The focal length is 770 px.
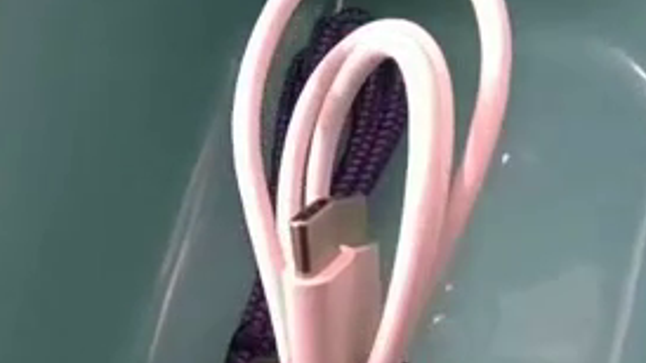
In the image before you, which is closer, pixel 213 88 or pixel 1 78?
pixel 1 78

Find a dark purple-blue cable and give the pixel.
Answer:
(373, 130)

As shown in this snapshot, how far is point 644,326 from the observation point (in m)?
0.162

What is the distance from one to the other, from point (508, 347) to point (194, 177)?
0.296 feet

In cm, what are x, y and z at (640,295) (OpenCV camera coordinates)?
(6.7, 2.5, 16.5)

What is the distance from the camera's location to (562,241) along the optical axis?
17.4 centimetres

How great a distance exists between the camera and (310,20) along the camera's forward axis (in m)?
0.204

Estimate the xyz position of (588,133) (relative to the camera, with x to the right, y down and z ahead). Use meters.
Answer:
(0.060, -0.011, 0.182)

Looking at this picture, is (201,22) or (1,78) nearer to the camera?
(1,78)

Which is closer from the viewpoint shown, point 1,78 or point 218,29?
point 1,78

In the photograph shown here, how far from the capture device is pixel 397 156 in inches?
7.38

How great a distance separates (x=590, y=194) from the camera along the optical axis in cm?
17.6

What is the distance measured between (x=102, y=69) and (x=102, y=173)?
24 millimetres

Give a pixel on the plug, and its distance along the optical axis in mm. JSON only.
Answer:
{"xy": [328, 265], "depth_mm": 91}

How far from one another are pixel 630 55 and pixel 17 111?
0.138m

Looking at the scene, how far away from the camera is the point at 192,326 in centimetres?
18.8

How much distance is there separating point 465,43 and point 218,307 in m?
0.089

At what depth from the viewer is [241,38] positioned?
8.20 inches

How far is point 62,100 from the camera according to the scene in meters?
0.169
